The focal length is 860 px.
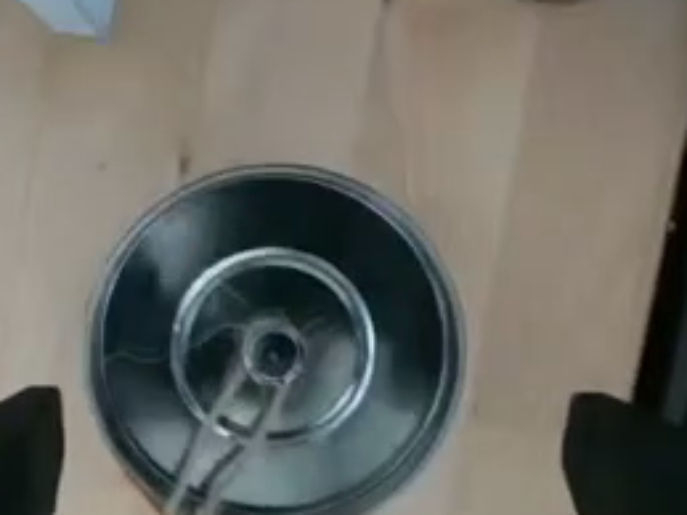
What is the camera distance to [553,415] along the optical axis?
0.273 meters

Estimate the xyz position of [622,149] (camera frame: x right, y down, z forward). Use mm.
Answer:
(82, -32, 270)

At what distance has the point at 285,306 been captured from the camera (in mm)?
175

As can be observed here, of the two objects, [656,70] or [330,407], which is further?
[656,70]

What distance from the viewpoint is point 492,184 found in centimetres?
26.5

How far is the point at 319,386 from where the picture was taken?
17.6 centimetres

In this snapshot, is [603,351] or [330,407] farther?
[603,351]

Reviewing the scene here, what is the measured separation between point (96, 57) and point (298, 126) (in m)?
0.063

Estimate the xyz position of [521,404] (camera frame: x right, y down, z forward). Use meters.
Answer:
(0.053, 0.045, 0.271)

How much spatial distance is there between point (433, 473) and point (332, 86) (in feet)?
0.399

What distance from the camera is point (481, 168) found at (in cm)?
26.5

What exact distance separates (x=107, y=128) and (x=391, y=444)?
13.1 cm

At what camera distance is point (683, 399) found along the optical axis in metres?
0.278

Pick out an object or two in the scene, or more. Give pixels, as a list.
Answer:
- glass pot (277, 351)

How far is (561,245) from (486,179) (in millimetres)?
30

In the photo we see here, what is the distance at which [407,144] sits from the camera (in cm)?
26.1

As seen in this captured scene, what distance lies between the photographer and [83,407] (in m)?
0.253

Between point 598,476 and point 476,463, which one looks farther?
point 476,463
